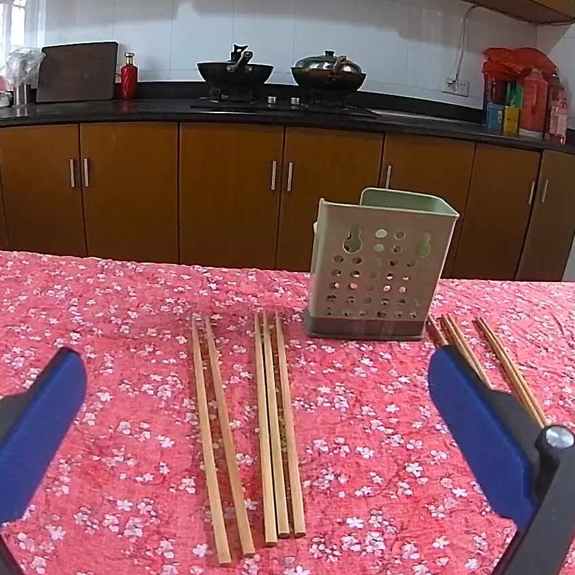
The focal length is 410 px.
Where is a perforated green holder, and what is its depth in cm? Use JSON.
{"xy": [378, 266], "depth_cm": 37.3}
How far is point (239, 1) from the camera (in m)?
1.74
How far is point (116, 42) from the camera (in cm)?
176.8
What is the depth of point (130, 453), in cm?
25.0
